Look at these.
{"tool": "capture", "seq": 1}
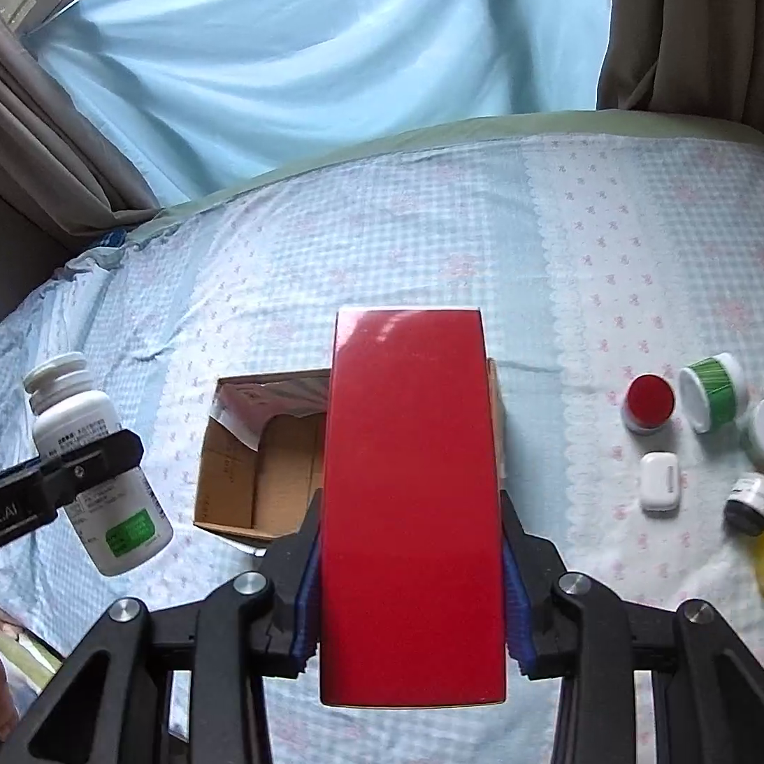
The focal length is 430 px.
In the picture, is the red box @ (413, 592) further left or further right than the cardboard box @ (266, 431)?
right
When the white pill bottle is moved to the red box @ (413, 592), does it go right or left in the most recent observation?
right
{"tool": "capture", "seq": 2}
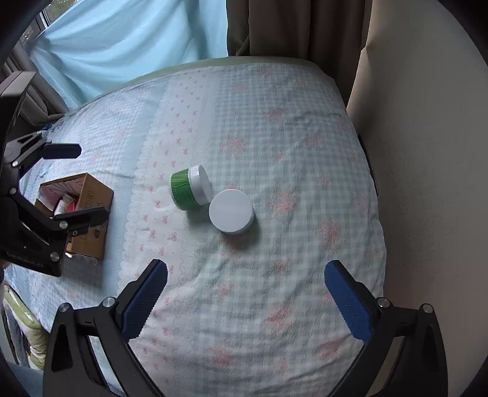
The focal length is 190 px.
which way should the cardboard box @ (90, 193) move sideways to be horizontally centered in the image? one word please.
right
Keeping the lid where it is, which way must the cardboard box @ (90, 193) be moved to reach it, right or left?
right
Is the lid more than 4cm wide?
Yes
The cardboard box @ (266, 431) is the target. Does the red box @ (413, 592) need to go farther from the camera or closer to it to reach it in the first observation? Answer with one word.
farther
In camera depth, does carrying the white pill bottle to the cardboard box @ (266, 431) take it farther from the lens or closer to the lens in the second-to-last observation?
farther
